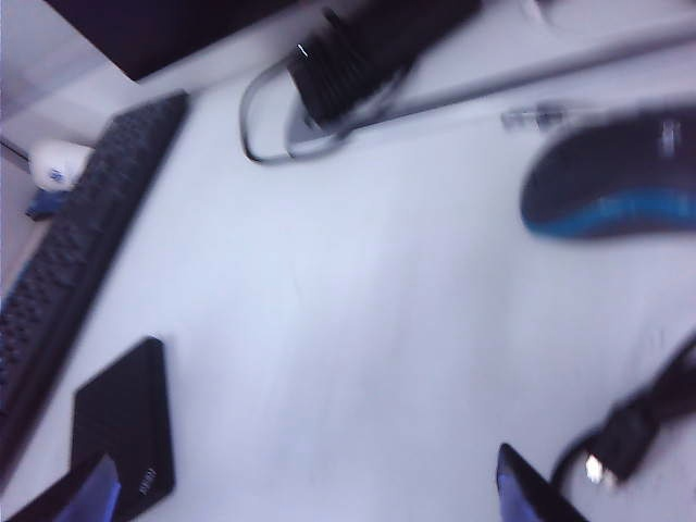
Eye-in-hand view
In this photo, of the spot at (x=40, y=331) and the spot at (x=107, y=148), the one closer to the camera is the spot at (x=40, y=331).
Between the spot at (x=162, y=112) and the spot at (x=290, y=284), the one that lies farther from the camera is the spot at (x=162, y=112).
Along the camera's viewing axis, the spot at (x=186, y=437) is 311 millimetres out.
The spot at (x=82, y=274) is at a depth of 457 millimetres.
